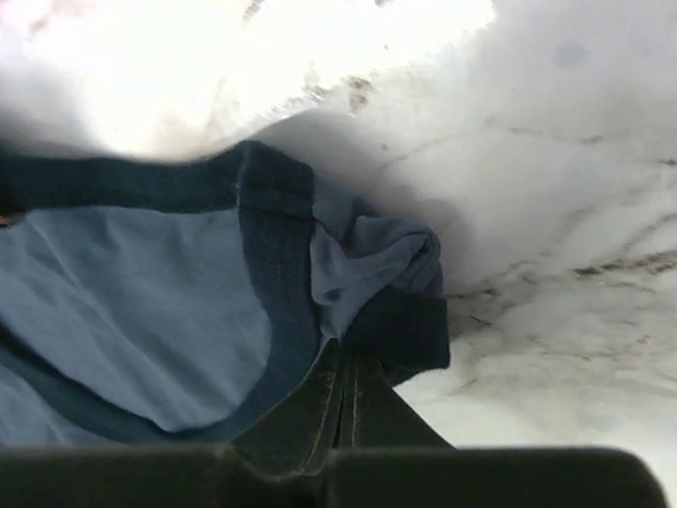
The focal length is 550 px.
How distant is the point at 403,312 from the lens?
0.133m

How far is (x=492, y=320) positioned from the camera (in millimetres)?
137

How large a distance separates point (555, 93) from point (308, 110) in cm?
5.5

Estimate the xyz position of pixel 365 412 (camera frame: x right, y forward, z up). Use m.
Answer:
(0.005, 0.090, -0.026)

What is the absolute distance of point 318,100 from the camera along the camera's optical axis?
0.416 feet

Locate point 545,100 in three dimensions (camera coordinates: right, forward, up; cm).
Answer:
(4.1, 10.6, 3.0)

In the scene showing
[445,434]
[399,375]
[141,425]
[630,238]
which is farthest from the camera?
[141,425]

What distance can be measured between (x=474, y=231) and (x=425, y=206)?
0.013 m

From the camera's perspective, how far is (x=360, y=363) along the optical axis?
118 mm

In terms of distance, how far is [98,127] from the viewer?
16.0 centimetres

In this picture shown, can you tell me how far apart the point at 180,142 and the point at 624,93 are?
108mm

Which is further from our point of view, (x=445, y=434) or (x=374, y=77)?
(x=445, y=434)

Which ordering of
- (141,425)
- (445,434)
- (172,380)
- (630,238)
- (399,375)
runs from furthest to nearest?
(141,425) > (172,380) > (445,434) > (399,375) > (630,238)

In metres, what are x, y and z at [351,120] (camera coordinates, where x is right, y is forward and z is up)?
(0.003, 0.126, 0.030)

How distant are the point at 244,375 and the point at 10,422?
153mm

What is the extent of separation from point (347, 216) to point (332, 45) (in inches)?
1.54

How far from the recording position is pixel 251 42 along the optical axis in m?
0.126

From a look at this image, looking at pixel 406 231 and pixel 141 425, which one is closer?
pixel 406 231

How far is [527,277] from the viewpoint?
12.7cm

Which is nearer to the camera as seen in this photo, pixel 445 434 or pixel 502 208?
pixel 502 208

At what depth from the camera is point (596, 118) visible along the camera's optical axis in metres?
0.103

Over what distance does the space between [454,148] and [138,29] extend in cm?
8.2

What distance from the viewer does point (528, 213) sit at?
4.69 inches
